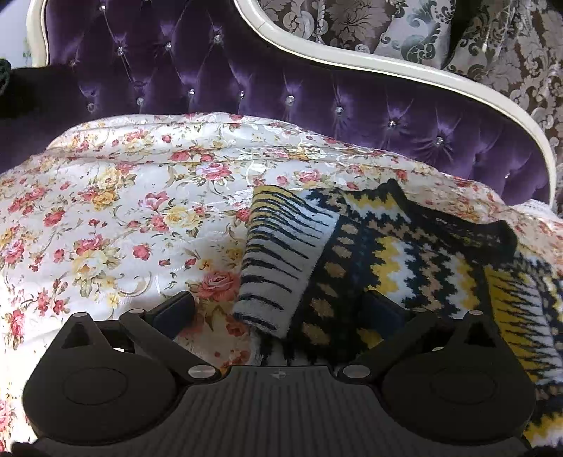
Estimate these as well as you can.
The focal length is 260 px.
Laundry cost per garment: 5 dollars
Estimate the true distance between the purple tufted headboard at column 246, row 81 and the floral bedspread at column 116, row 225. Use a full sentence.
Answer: The estimated distance from the floral bedspread at column 116, row 225 to the purple tufted headboard at column 246, row 81 is 36.1 centimetres.
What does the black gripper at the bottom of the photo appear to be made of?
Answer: The gripper appears to be made of plastic, possibly with rubbery tips.
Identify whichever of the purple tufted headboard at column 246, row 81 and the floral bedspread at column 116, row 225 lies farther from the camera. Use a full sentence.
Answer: Of the purple tufted headboard at column 246, row 81 and the floral bedspread at column 116, row 225, the one with the larger depth is the purple tufted headboard.
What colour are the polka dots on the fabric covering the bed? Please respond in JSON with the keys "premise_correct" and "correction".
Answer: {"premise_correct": false, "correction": "The fabric covering the bed has a floral pattern, not polka dots."}
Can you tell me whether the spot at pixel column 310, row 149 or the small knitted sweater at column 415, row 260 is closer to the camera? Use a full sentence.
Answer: Of the spot at pixel column 310, row 149 and the small knitted sweater at column 415, row 260, the lower depth value goes to the small knitted sweater at column 415, row 260.
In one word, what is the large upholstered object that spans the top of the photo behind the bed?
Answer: Headboard
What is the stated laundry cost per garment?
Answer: The stated laundry cost is 5 dollars per garment.
